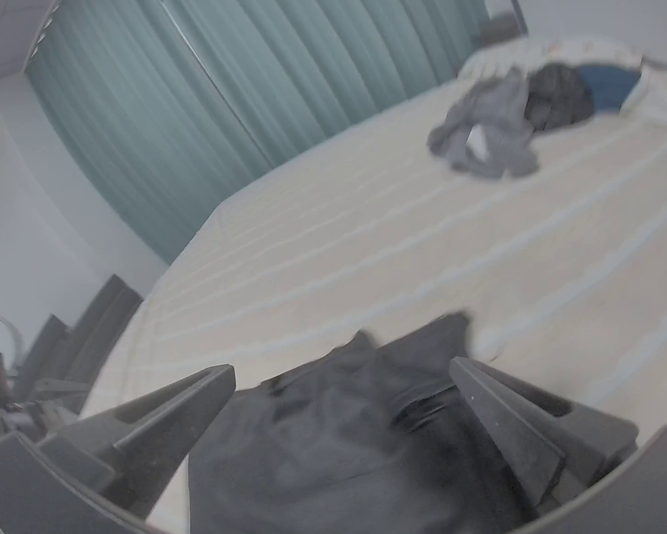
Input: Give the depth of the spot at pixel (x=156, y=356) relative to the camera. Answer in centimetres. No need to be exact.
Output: roughly 43 cm
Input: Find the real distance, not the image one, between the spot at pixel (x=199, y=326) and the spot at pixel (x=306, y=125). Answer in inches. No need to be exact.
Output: roughly 53 in
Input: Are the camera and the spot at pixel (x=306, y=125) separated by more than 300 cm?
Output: no
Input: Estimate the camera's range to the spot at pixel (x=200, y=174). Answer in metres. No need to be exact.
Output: roughly 1.54 m
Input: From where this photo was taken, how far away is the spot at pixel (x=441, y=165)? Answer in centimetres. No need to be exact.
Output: roughly 37 cm
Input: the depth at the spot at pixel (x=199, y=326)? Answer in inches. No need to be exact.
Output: roughly 16 in
